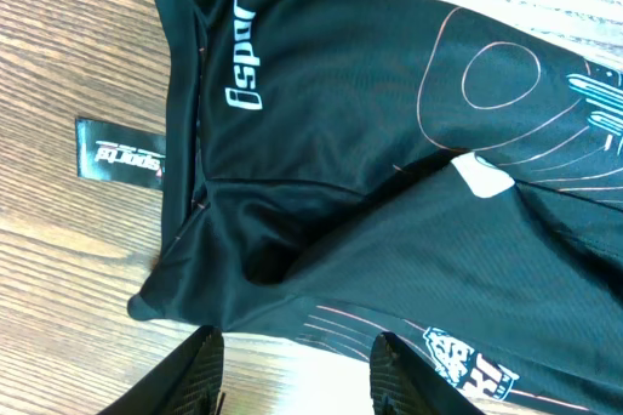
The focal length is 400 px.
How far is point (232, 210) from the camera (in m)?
0.19
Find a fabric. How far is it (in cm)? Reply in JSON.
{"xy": [426, 174], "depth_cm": 16.9}
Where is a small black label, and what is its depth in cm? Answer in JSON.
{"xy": [121, 152], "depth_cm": 19.0}
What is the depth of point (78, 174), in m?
0.20
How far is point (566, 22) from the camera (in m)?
0.14
